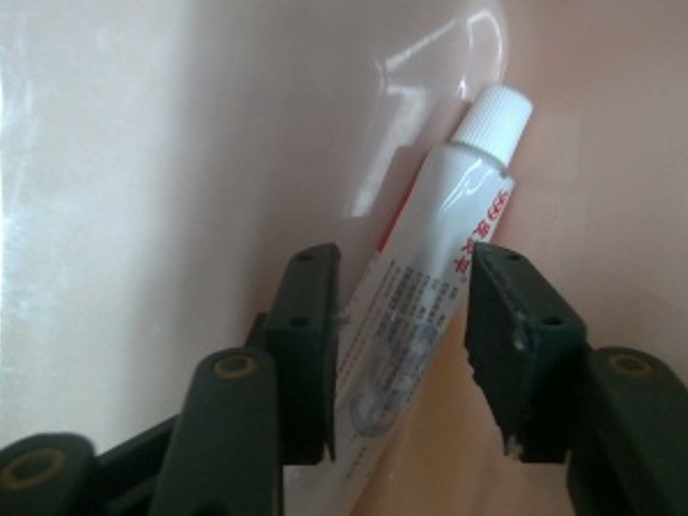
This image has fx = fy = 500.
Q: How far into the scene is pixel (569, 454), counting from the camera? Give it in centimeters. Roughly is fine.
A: Around 7cm.
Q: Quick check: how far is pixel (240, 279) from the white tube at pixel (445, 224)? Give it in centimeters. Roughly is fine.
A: 5cm
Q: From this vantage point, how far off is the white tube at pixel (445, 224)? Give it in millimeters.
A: It's roughly 118mm from the lens.
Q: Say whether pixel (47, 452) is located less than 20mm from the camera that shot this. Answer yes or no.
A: No
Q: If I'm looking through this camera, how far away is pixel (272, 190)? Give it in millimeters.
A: It's about 121mm away.
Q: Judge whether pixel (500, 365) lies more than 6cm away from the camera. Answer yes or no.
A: Yes
